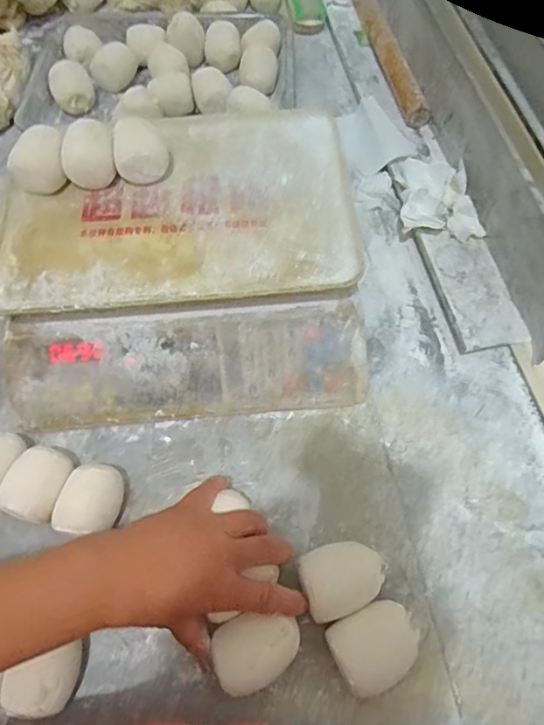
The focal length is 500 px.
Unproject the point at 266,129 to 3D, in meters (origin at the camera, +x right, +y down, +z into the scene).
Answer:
(-0.006, -0.250, 0.530)

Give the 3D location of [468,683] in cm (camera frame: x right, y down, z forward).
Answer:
(15.3, 25.0, 38.8)

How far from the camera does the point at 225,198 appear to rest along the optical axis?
483 mm

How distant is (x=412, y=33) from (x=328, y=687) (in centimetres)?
77.1

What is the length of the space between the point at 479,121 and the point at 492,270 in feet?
0.546

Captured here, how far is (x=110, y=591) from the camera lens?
0.320m

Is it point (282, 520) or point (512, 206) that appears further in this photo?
point (512, 206)

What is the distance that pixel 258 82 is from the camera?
2.243 ft

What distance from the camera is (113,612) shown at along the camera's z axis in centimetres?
32.0

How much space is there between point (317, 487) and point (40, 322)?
0.292 m

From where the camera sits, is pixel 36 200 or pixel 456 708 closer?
pixel 456 708

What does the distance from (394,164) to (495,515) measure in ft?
1.388

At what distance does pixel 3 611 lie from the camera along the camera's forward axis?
293 mm

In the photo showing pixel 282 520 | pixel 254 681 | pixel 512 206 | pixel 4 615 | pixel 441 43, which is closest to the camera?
pixel 4 615

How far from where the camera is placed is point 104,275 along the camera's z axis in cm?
44.8

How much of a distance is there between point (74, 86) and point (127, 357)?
0.434 m

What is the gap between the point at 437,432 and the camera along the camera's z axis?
478 mm

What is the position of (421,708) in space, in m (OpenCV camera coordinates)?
(0.115, 0.265, 0.382)

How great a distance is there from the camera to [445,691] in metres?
0.387

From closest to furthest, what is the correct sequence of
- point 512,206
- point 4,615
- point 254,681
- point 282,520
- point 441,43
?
point 4,615, point 254,681, point 282,520, point 512,206, point 441,43

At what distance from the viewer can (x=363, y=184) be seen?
24.20 inches

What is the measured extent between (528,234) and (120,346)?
0.415m

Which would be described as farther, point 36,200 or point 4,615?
point 36,200
